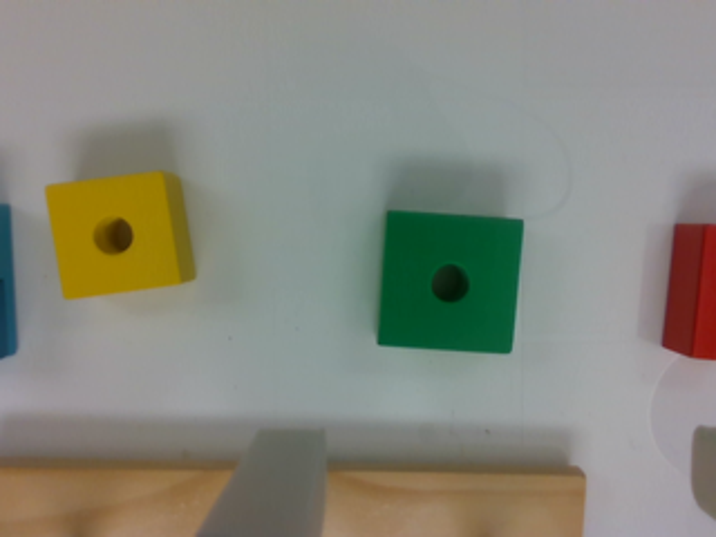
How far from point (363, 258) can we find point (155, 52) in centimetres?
12.9

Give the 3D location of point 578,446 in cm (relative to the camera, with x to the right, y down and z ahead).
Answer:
(10.2, 8.4, 32.3)

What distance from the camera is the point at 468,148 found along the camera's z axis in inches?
12.27

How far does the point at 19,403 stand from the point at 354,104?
20.5 cm

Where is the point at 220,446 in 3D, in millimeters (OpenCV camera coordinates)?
(-65, 83, 321)

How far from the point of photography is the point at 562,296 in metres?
0.318

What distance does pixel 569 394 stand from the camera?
32.2 centimetres

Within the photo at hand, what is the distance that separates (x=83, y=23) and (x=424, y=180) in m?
0.165

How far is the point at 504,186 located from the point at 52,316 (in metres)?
0.214

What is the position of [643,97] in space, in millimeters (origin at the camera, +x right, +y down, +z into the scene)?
(127, -76, 311)

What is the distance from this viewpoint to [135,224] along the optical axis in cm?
28.3

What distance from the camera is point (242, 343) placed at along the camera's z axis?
317 millimetres

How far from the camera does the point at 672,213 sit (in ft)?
1.035

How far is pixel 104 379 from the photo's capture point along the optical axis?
317mm

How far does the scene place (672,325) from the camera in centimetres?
31.1

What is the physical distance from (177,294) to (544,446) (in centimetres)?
18.4

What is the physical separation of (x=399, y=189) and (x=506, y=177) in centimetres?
4.9

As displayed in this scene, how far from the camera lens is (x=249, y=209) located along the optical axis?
1.024 ft
